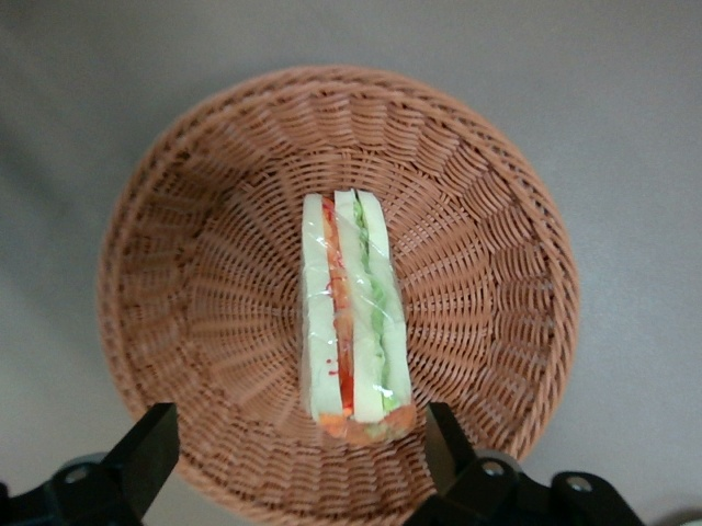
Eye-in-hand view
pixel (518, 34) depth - 27 cm.
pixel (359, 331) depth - 20 cm.
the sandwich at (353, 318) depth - 21 cm.
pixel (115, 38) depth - 29 cm.
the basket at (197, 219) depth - 29 cm.
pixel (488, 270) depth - 28 cm.
